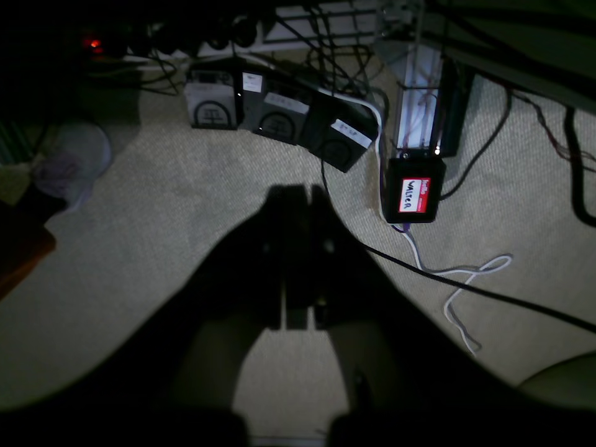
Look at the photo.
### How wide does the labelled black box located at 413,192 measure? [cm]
Around 11.0 cm.

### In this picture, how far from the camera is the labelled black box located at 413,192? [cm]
Around 67.9 cm.

